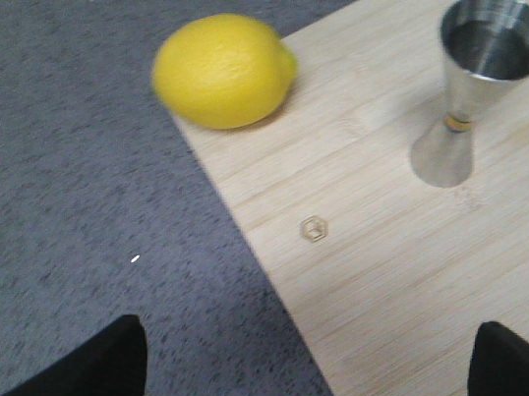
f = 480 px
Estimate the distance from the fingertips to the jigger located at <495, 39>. approximately 17.7 cm
